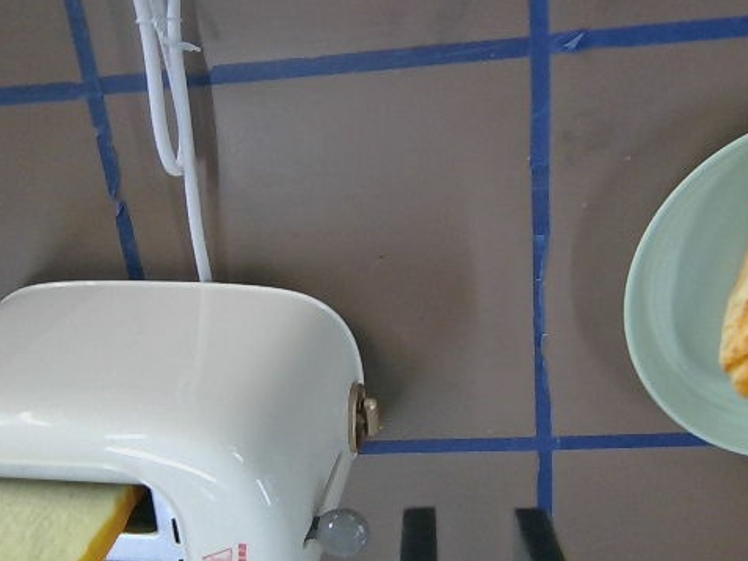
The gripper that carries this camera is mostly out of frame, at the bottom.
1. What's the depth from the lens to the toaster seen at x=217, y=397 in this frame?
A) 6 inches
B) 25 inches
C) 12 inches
C
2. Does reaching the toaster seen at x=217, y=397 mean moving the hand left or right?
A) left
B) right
A
